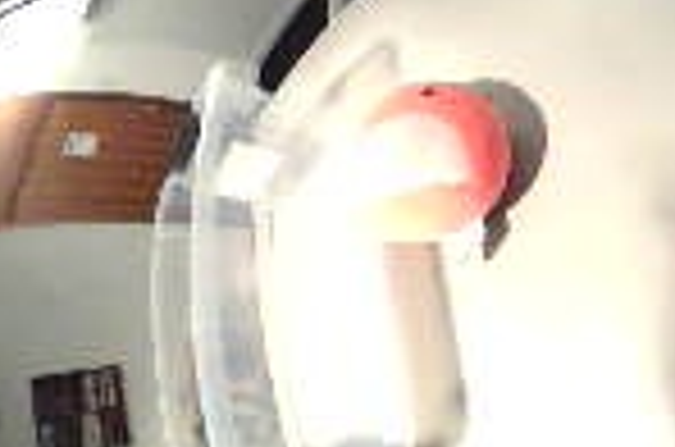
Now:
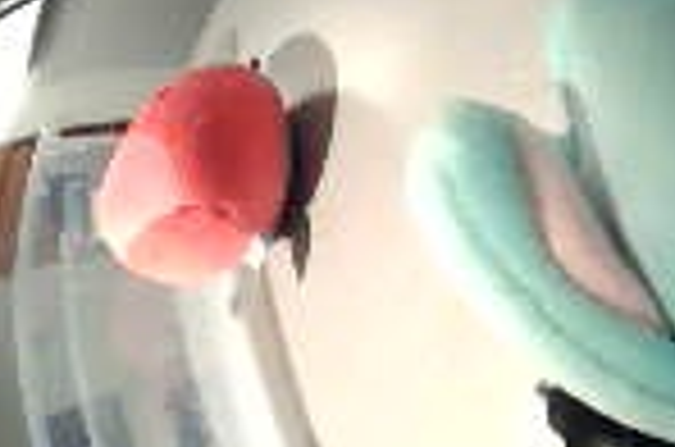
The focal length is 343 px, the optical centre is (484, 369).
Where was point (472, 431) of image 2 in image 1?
[631, 361]
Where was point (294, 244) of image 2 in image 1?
[487, 232]
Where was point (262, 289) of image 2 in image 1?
[431, 263]
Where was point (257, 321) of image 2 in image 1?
[413, 289]
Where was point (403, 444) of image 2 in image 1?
[568, 377]
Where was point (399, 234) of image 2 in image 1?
[596, 241]
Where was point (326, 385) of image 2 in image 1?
[493, 338]
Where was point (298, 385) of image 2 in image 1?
[454, 340]
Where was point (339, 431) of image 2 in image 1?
[497, 374]
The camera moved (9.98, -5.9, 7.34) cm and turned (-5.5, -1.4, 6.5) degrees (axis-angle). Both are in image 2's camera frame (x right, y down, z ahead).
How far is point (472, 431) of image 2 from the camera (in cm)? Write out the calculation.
Match in image 1: (631, 361)
Lens distortion: small
Without the rotation = (631, 361) rotated by (5.5, 1.4, -6.5) degrees = (639, 310)
Shift in x = 639 - 472 = 167 px
Pixels from centre = 639 - 484 = 155 px
Depth = (focal length * move right - pixels from centre * move ahead) / shift = (343 * 9.98 - 155 * 7.34) / 167 = (3423.14 - 1137.7) / 167 = 2285.44 / 167 = 13.7 cm
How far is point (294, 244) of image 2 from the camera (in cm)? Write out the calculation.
Match in image 1: (487, 232)
Lens distortion: too large to triangulate
Depth by eye ~ 17.3 cm
